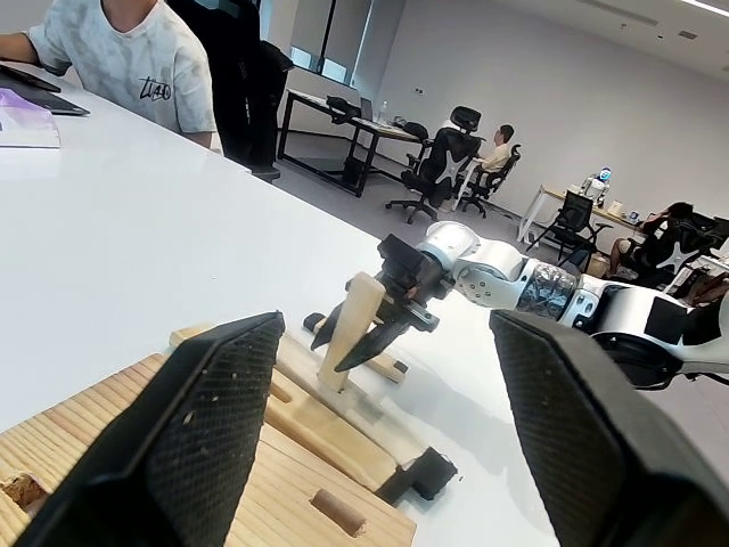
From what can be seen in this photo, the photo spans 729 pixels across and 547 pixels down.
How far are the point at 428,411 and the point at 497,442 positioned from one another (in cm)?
7.6

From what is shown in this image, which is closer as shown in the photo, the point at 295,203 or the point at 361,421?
the point at 361,421

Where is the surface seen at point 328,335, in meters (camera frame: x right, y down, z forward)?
(-0.043, 0.034, 0.308)

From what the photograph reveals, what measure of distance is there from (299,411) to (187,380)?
0.781 ft

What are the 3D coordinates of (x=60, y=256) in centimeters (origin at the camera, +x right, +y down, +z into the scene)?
(-32.6, -4.2, 35.7)

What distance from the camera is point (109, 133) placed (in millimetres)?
692

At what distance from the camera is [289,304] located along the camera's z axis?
1.405 feet

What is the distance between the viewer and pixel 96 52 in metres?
0.88

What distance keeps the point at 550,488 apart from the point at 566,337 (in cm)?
3.0

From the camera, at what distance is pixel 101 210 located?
1.486ft

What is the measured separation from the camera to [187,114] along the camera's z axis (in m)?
0.94

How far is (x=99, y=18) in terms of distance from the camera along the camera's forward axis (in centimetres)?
84.5

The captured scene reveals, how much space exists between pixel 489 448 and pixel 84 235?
1.658ft

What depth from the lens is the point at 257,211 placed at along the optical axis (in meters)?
0.63

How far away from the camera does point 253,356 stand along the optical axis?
0.08 metres

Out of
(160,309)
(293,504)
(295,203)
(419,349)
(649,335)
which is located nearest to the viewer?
(293,504)

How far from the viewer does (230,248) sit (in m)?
0.49

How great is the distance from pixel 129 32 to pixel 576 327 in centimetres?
118.2

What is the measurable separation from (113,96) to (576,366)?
1.27 metres

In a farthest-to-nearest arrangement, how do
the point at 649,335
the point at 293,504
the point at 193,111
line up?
the point at 193,111, the point at 649,335, the point at 293,504

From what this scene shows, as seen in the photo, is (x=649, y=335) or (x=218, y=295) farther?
(x=218, y=295)

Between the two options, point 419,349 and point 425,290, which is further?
point 419,349

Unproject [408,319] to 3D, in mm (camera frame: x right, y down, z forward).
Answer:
(28, 20, 301)
